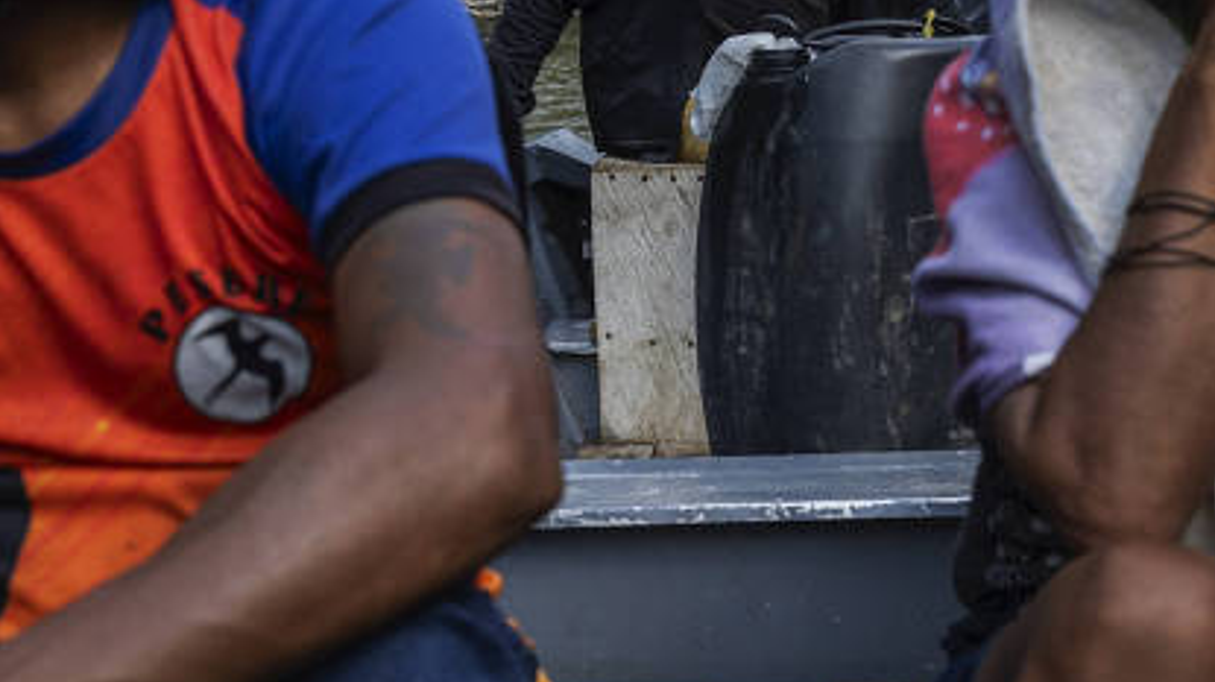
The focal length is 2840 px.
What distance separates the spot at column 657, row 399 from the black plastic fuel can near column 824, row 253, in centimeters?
69.6 centimeters
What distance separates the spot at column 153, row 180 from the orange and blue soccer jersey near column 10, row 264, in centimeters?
8.7 centimeters
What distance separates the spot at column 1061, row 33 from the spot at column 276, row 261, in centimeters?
45.6 centimeters
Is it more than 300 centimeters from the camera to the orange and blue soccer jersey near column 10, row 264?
No
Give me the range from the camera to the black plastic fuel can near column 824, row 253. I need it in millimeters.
2688 millimeters
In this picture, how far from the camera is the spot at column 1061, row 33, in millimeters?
1580 millimeters
